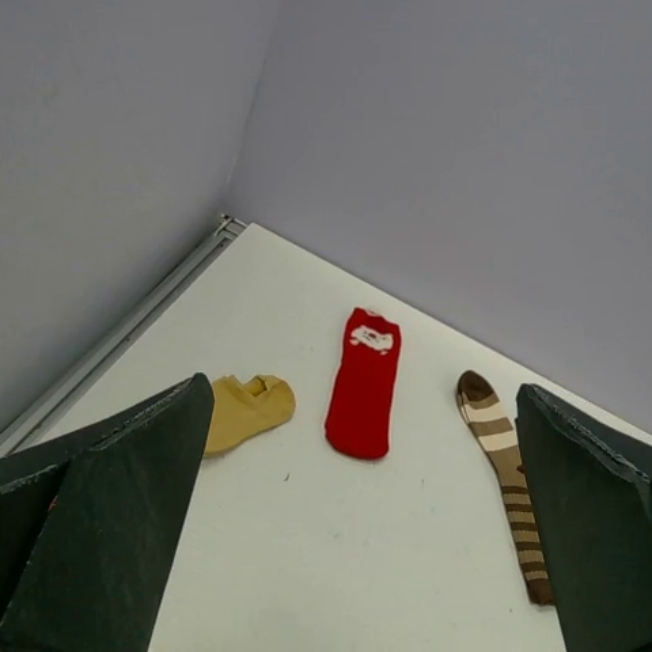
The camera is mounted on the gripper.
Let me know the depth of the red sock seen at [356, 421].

64.6cm.

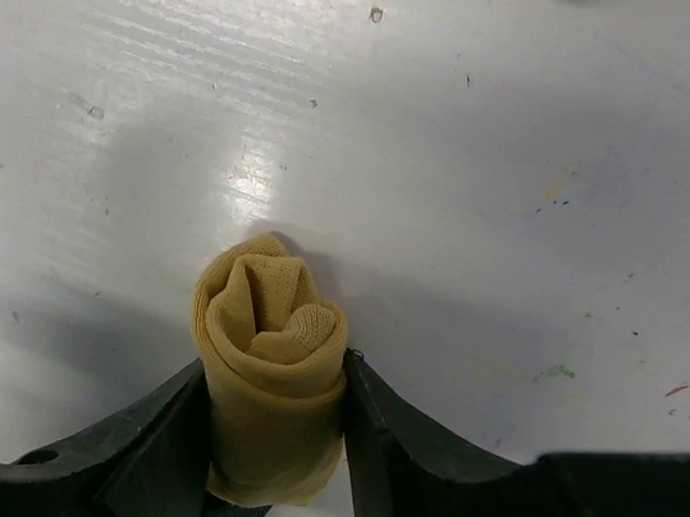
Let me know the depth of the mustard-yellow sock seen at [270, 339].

12.1cm.

